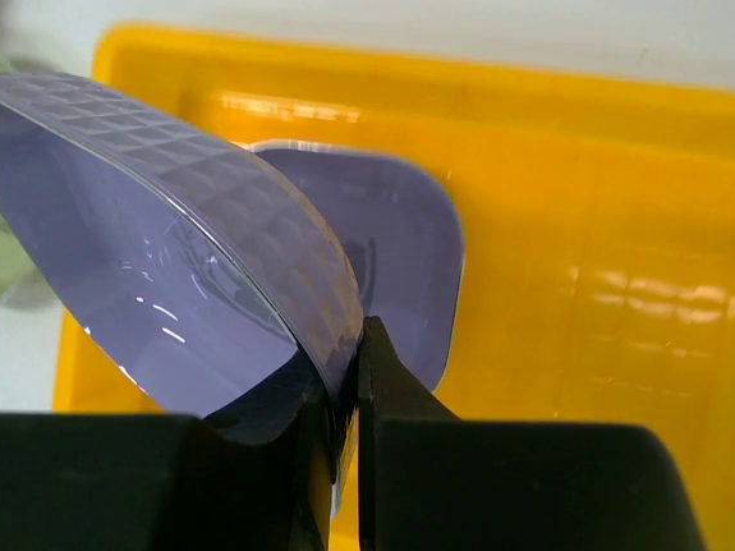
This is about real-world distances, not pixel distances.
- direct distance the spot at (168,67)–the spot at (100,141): 20.0 cm.
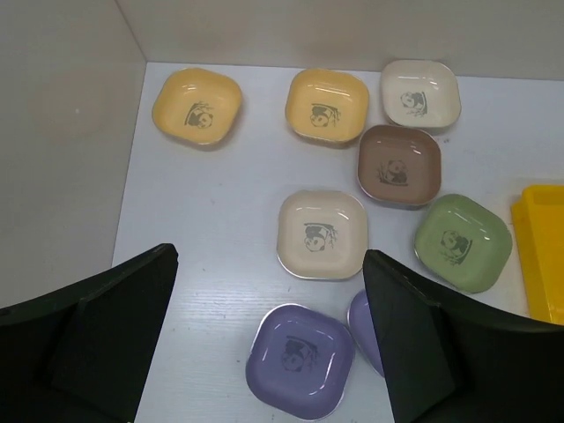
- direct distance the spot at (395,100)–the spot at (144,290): 64.6 cm.
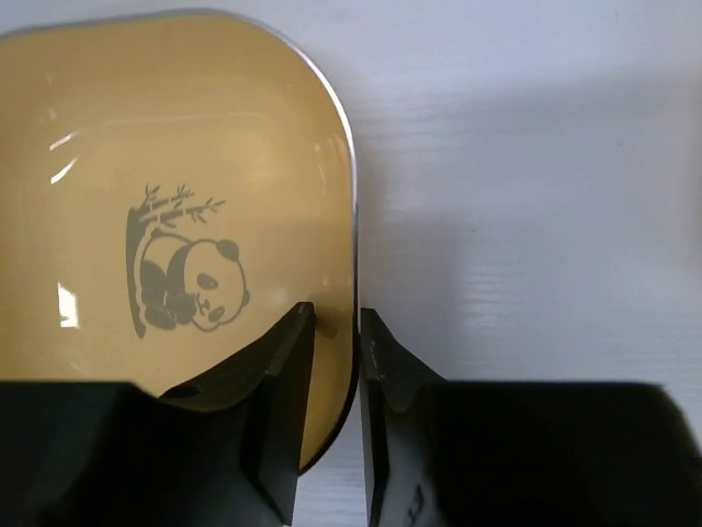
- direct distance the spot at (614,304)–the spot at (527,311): 2.7 cm.
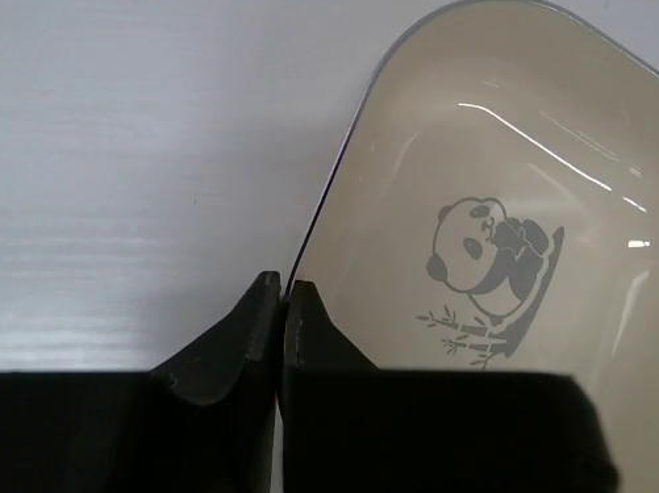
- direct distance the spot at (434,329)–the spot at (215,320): 7.3 cm.
